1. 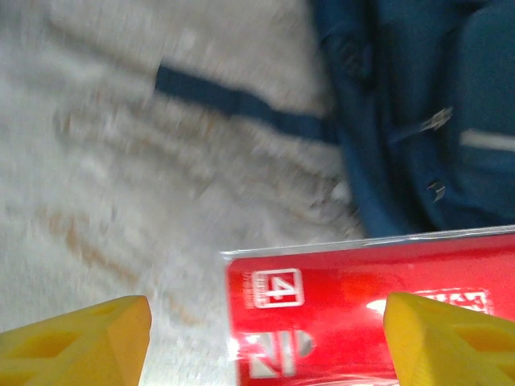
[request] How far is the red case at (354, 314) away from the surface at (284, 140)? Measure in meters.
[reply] approximately 0.158 meters
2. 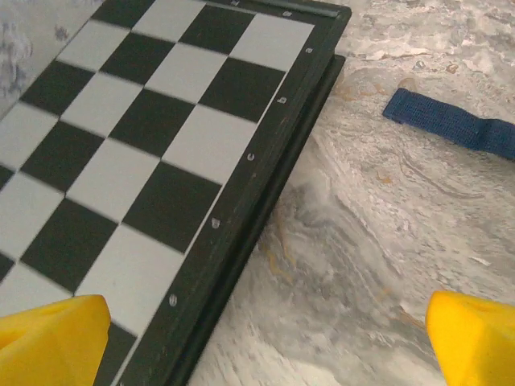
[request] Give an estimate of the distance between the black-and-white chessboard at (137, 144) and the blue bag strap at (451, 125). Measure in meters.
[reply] approximately 0.191 meters
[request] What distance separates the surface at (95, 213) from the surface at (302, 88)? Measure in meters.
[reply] approximately 0.133 meters
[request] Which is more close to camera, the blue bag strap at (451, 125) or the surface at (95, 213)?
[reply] the surface at (95, 213)
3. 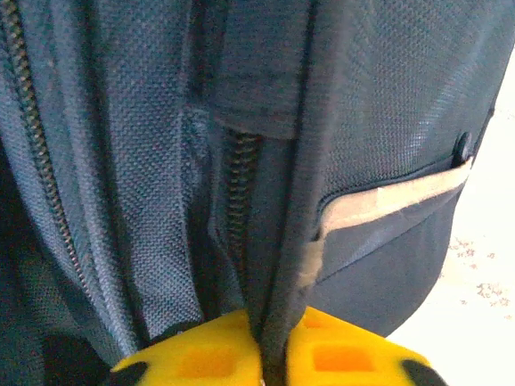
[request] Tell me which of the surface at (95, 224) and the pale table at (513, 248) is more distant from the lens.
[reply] the pale table at (513, 248)
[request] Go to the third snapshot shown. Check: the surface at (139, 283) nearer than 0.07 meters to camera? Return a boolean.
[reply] false
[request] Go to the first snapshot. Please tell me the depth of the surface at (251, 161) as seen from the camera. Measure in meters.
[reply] approximately 0.248 meters
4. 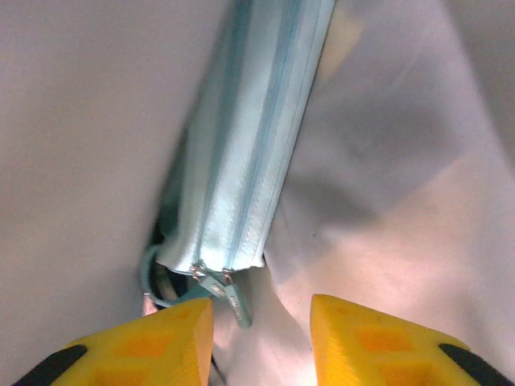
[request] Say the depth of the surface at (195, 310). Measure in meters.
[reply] approximately 0.082 meters
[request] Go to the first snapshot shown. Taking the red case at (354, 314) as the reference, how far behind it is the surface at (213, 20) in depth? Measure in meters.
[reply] approximately 0.098 meters
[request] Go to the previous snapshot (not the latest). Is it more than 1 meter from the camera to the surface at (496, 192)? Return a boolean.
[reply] false
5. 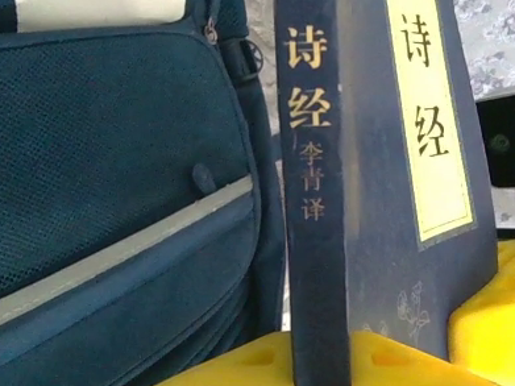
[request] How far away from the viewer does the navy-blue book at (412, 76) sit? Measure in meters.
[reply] approximately 0.148 meters
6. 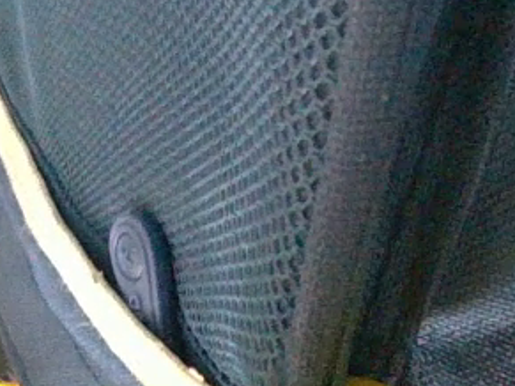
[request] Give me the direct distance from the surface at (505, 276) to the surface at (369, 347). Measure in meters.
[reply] approximately 0.022 meters
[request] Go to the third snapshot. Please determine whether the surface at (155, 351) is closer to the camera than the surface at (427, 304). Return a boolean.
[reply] true
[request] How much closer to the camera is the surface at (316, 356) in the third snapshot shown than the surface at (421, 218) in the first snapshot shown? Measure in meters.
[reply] 0.180 meters
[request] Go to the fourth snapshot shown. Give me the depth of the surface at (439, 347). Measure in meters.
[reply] approximately 0.062 meters
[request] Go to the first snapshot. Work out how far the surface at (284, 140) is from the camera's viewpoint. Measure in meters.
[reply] approximately 0.265 meters
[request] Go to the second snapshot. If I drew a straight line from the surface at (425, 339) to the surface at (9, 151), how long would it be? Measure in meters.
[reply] approximately 0.259 meters
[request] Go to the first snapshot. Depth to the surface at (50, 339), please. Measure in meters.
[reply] approximately 0.071 meters
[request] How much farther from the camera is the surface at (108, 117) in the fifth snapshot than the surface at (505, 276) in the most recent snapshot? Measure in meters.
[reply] 0.180 meters
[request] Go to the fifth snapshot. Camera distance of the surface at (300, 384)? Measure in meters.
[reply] approximately 0.072 meters
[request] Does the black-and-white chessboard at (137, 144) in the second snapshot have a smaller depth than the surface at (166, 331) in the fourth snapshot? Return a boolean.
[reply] false
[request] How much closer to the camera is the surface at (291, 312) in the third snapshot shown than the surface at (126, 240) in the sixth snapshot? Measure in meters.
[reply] 0.041 meters
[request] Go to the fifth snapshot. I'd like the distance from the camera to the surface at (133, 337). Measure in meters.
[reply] approximately 0.258 meters
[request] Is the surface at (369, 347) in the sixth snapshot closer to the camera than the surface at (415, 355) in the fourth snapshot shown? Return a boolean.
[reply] false
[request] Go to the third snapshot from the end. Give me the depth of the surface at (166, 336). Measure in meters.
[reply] approximately 0.070 meters
